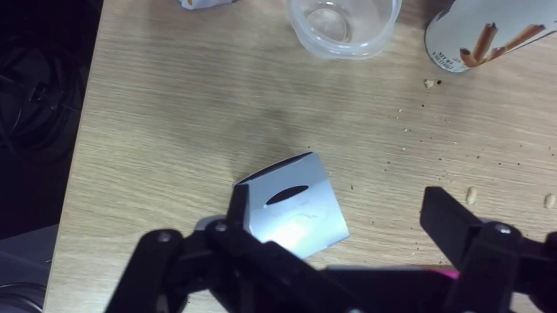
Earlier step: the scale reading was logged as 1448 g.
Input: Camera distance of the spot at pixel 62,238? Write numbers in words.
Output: twenty-eight centimetres
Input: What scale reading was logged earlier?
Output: 1448 g
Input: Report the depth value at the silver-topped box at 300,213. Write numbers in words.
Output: twenty-three centimetres
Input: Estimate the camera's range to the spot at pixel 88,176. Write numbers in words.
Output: twenty-nine centimetres
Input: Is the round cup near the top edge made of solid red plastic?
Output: No, it's clear.
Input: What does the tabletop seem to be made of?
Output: It seems to be made of wood or a wood-look laminate.
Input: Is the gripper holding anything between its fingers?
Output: No, nothing between them.
